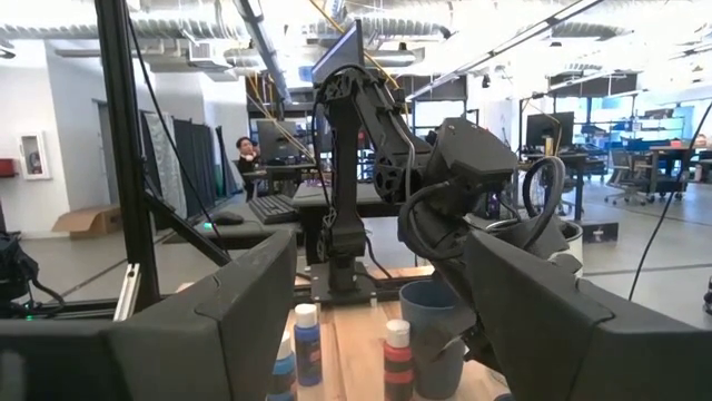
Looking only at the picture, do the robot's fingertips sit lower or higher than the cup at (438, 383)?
higher

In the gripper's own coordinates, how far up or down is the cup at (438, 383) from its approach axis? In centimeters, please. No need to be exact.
down: 29 centimeters

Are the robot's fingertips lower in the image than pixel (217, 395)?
no

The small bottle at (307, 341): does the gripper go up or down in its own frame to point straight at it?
down

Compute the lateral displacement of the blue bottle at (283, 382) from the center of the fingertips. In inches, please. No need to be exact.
left: 3 inches

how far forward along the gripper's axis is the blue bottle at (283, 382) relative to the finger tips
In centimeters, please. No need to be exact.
about 19 centimeters

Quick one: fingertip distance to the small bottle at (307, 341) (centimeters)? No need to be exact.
about 37 centimeters

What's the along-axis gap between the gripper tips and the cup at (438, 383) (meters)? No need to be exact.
about 0.22 meters

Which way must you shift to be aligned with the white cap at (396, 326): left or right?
right

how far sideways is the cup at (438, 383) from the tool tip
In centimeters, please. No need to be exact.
right: 9 centimeters

